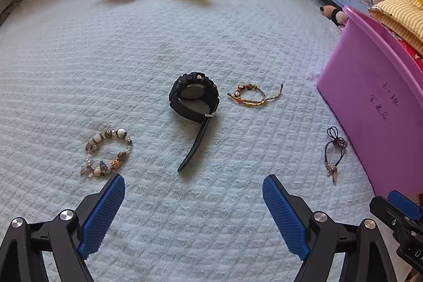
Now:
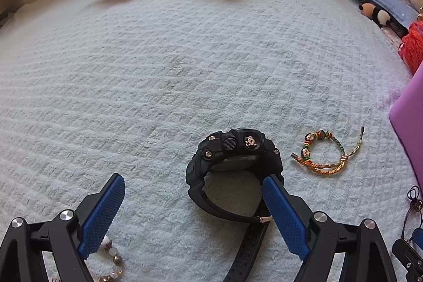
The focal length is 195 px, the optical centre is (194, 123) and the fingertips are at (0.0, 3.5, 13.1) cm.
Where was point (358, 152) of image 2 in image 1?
[277, 99]
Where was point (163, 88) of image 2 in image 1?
[156, 60]
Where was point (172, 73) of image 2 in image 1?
[162, 52]
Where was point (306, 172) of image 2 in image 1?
[237, 104]
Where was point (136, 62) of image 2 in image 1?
[139, 45]
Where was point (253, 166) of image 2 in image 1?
[203, 96]
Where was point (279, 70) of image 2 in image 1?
[228, 52]
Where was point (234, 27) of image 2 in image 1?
[202, 25]
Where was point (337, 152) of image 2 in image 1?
[261, 96]
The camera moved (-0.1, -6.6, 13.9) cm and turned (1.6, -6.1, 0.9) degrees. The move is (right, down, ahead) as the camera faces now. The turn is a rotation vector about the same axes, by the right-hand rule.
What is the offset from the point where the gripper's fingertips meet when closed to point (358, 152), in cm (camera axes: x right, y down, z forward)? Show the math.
Match in image 1: (277, 99)
Lens distortion: too large to triangulate
Estimated depth ≈ 15.1 cm
Right of the camera ≈ 17.4 cm
Down from the camera ≈ 3.1 cm
Offset = (right, down, depth) - fingertips = (17.4, 3.1, 15.1) - (0.0, 3.5, 13.1) = (17.4, -0.4, 2.0) cm
Would the fingertips close on that exact spot? no
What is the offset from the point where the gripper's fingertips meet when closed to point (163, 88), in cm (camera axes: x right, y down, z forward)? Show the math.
Match in image 1: (156, 60)
Lens distortion: too large to triangulate
Estimated depth ≈ 19.3 cm
Right of the camera = (x - centre x) * depth / focal length = (163 - 194) * 19.3 / 195 = -3.1 cm
Down from the camera = (y - centre y) * depth / focal length = (88 - 123) * 19.3 / 195 = -3.5 cm
Offset = (right, down, depth) - fingertips = (-3.1, -3.5, 19.3) - (0.0, 3.5, 13.1) = (-3.1, -7.0, 6.2) cm
Would the fingertips close on that exact spot? no
